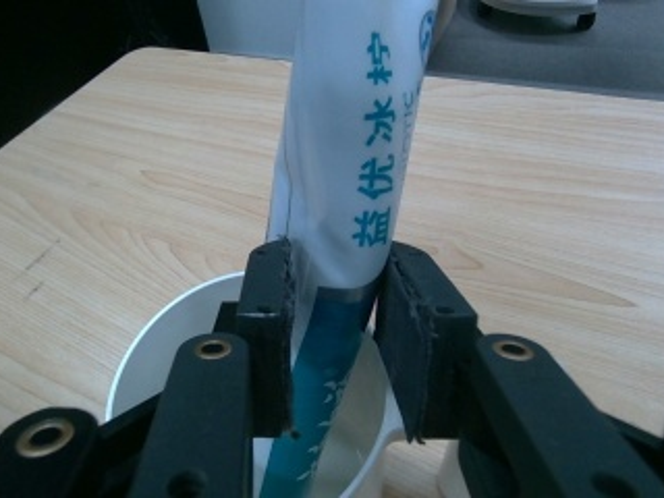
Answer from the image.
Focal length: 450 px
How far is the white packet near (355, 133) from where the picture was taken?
78 mm.
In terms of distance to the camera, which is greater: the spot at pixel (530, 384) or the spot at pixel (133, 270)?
The spot at pixel (133, 270).
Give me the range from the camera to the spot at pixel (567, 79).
1416 mm.
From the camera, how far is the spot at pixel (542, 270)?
249 mm.
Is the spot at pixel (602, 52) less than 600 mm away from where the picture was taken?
No.
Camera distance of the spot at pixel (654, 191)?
280 mm.
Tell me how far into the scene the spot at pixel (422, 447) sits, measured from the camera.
195 mm.
